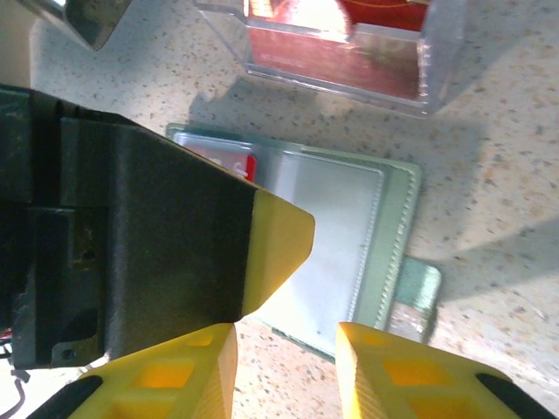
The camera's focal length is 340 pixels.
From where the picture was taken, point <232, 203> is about 9 cm away.
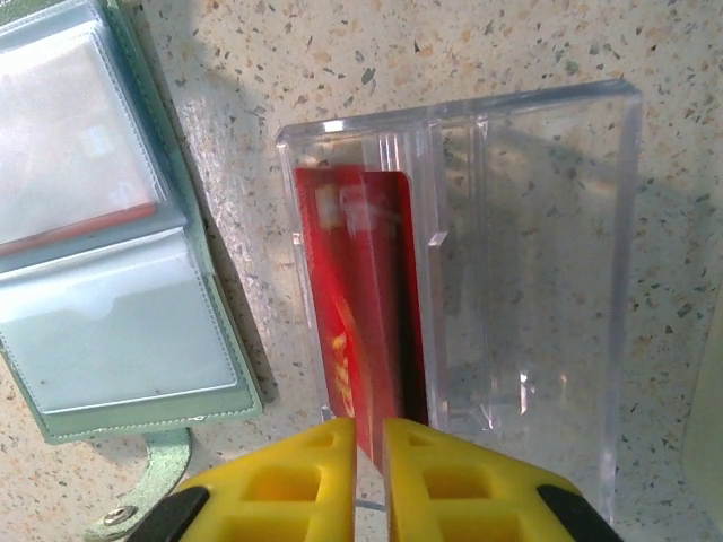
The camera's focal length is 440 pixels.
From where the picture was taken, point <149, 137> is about 14 cm away.
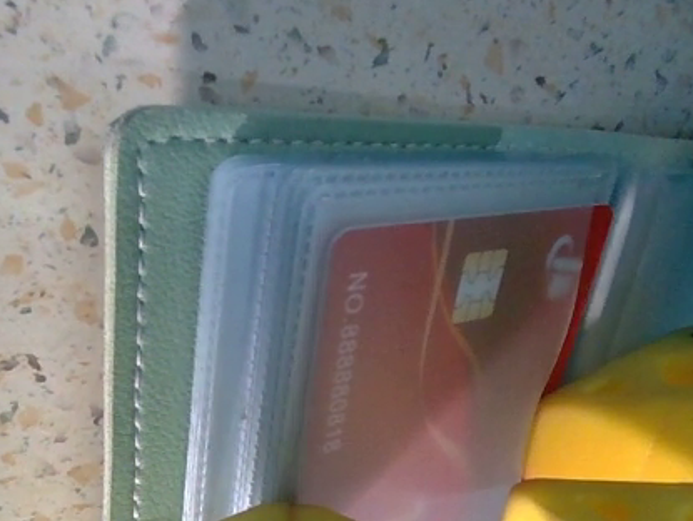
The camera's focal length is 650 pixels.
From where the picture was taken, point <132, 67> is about 7 cm away.
